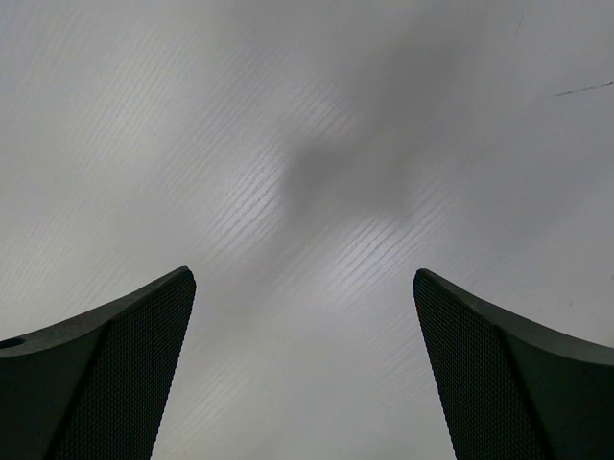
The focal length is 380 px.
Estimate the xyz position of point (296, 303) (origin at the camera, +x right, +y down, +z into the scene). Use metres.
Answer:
(-0.008, 0.049, 0.250)

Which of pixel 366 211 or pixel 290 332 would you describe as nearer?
pixel 366 211

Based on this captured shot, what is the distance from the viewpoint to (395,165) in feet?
0.708

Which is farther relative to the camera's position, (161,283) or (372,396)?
(372,396)

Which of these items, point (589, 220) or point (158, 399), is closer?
point (158, 399)

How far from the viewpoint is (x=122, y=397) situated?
93mm

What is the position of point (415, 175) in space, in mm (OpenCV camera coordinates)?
(62, -31, 216)

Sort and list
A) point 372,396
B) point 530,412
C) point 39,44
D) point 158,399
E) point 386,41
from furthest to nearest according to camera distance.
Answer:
1. point 372,396
2. point 39,44
3. point 386,41
4. point 158,399
5. point 530,412

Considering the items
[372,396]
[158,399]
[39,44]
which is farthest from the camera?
[372,396]

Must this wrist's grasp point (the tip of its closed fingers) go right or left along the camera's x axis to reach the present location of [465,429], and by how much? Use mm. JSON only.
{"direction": "right", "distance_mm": 46}

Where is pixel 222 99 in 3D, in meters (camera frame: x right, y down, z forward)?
(-0.050, -0.075, 0.216)

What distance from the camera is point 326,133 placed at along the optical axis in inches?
8.45

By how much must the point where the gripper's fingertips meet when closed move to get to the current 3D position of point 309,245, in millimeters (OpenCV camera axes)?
(3, -8, 87)

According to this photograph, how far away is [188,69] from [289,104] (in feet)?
0.201

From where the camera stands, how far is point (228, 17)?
0.202 m

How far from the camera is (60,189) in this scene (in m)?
0.245

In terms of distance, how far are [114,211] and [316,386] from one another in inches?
7.23

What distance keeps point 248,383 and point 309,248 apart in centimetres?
11.7

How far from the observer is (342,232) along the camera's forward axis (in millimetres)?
232

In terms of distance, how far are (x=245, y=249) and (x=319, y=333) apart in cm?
7.7

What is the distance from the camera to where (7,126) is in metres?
0.236

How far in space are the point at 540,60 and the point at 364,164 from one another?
0.104 m

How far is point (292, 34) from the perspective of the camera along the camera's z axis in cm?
20.1

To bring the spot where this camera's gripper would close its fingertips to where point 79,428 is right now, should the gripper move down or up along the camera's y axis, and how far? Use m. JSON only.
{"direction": "down", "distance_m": 0.023}

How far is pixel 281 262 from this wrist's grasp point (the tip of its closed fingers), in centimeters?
9.4

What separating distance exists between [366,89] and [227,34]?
3.24 inches

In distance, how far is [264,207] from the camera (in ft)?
0.763
